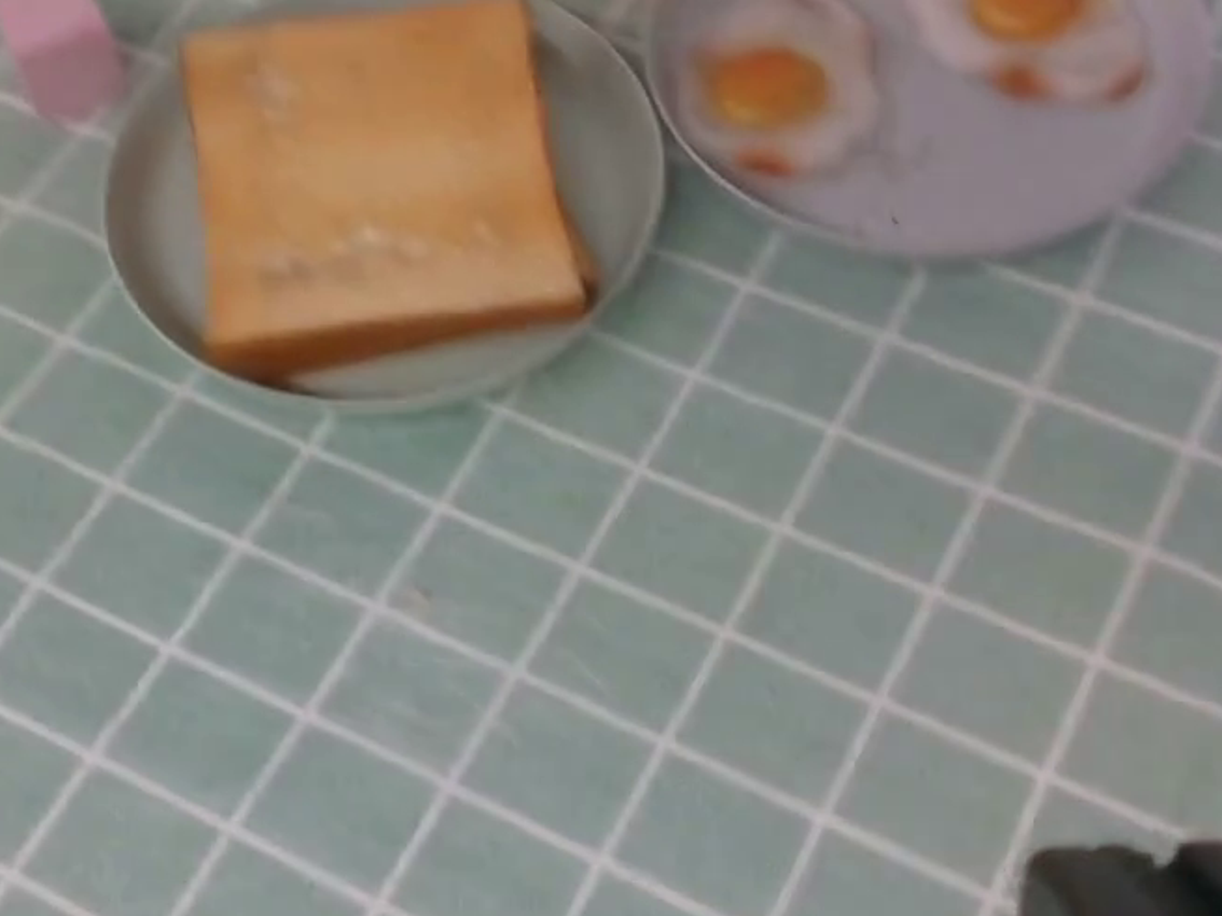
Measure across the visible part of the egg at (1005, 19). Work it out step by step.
Real size ~ 7.5 cm
Edge pixels: (913, 19), (1137, 19)
Size in the image = 1137 - 913 = 224 px
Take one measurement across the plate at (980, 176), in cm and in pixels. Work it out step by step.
Real size ~ 18.7 cm
Edge pixels: (646, 61), (1211, 61)
Size in the image = 1211 - 646 = 565 px
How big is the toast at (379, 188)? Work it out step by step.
Real size ~ 11.0 cm
Edge pixels: (203, 209), (551, 168)
Size in the image = sqrt((551 - 203)**2 + (209 - 168)**2) = 350 px
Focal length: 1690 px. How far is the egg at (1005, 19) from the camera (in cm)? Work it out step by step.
Depth = focal length * real size / size in the image = 1690 * 7.5 / 224 = 56.6 cm
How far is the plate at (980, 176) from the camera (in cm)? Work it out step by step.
Depth = focal length * real size / size in the image = 1690 * 18.7 / 565 = 55.9 cm
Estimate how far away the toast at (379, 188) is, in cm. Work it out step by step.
Depth = focal length * real size / size in the image = 1690 * 11.0 / 350 = 53.1 cm
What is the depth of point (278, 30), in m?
0.554
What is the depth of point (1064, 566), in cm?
49.7
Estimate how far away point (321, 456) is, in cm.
54.1
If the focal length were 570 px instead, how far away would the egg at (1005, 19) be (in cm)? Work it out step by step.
Depth = focal length * real size / size in the image = 570 * 7.5 / 224 = 19.1 cm
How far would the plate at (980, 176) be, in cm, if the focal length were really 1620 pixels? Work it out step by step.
Depth = focal length * real size / size in the image = 1620 * 18.7 / 565 = 53.6 cm
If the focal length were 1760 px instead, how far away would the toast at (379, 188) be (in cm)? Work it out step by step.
Depth = focal length * real size / size in the image = 1760 * 11.0 / 350 = 55.3 cm
